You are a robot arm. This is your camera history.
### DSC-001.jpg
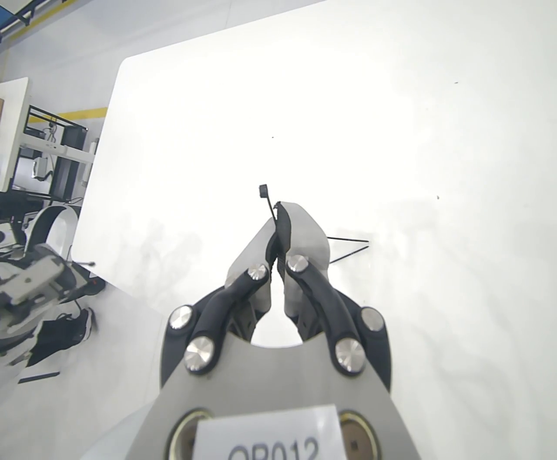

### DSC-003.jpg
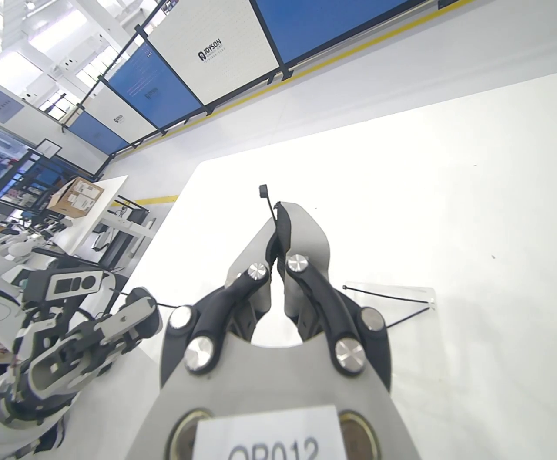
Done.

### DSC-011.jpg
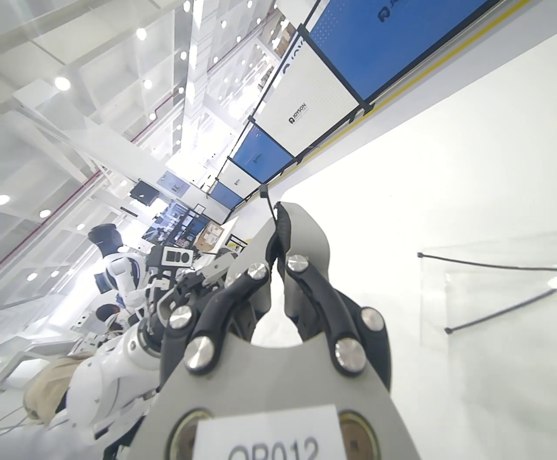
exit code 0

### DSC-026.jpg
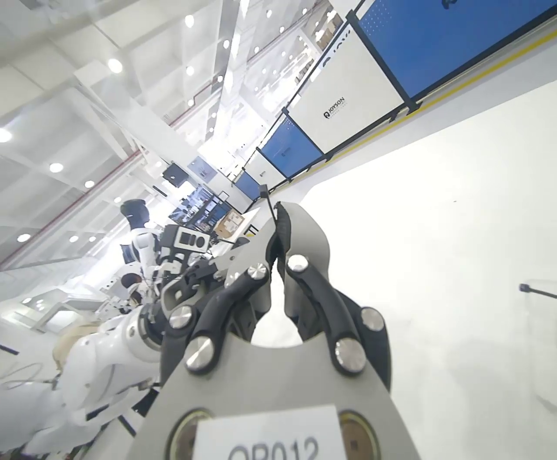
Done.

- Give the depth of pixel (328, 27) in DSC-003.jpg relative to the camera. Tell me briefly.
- That's 181 cm.
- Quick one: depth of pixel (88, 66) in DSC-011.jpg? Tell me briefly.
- Around 415 cm.
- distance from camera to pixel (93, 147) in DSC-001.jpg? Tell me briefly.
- It's roughly 174 cm from the lens.
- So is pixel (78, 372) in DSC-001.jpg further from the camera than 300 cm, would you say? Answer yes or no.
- No.
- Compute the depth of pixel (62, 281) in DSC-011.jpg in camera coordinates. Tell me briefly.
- Somewhere near 539 cm.
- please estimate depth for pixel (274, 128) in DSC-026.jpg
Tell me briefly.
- 348 cm.
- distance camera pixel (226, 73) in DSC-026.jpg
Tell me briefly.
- Roughly 621 cm.
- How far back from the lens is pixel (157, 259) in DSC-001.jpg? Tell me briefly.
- Roughly 40 cm from the viewpoint.
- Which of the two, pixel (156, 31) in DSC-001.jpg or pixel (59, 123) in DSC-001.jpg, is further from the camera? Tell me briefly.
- Pixel (59, 123) in DSC-001.jpg, it's more distant.
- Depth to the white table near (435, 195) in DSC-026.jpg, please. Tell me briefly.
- Roughly 31 cm from the viewpoint.
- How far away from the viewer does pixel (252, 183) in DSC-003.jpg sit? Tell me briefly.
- The depth is 53 cm.
